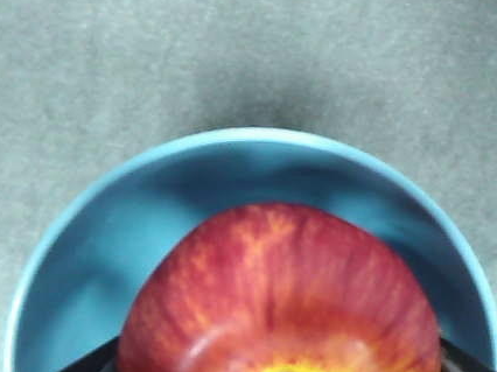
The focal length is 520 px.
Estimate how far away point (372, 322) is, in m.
0.10
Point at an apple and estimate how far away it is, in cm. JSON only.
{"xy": [279, 344], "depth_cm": 9.2}
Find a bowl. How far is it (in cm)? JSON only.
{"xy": [92, 260], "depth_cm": 14.9}
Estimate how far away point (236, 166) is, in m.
0.14
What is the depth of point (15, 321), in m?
0.13
